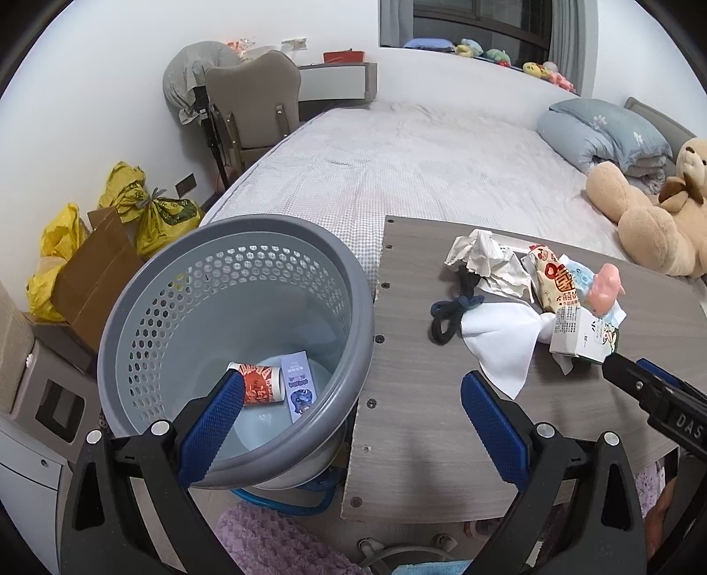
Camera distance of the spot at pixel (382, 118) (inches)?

40.7 inches

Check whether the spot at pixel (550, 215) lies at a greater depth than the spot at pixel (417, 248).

yep

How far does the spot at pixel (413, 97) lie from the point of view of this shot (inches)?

52.0 inches

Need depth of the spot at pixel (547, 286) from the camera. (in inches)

8.6 inches

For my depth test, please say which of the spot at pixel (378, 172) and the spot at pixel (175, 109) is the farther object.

the spot at pixel (175, 109)

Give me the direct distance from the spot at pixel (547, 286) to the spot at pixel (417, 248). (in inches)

5.7 inches

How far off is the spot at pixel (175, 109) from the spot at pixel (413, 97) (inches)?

55.5 inches

